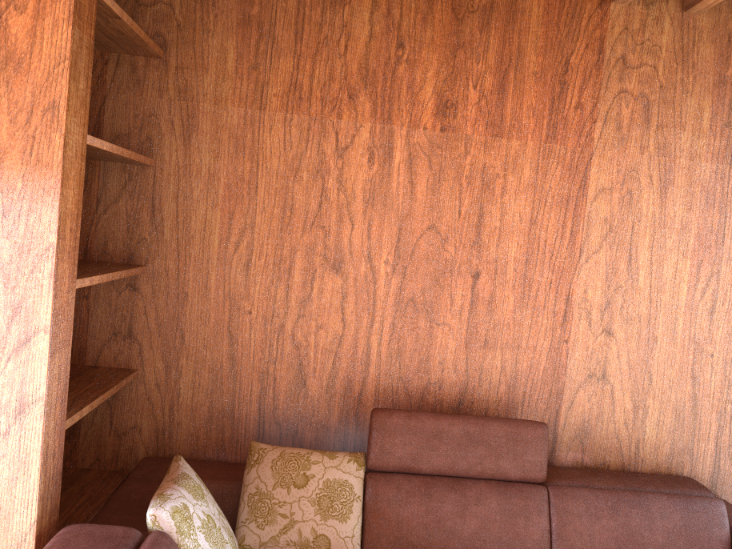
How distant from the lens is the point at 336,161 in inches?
102

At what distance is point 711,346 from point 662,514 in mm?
697

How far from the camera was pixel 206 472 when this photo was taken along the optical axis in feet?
8.15

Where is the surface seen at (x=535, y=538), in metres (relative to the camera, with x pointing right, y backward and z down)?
(0.56, -2.33, 0.88)

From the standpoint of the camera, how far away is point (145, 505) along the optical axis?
216 cm

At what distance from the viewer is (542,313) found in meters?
2.65

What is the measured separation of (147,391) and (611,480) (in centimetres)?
172

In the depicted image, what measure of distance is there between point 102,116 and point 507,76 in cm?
146

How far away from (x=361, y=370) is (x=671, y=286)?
1.22 m

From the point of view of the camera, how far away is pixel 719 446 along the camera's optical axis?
271 cm

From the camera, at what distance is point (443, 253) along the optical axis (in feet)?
8.60

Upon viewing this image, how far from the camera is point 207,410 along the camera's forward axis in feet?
8.60

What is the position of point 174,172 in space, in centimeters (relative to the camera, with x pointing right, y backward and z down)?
(-68, -256, -36)

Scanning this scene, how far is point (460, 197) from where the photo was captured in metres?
2.61

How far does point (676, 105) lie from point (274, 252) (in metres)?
1.59

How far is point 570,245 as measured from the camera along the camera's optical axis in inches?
104

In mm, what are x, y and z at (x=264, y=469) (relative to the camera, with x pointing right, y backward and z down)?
(-334, -2342, 641)

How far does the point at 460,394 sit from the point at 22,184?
1.64 metres
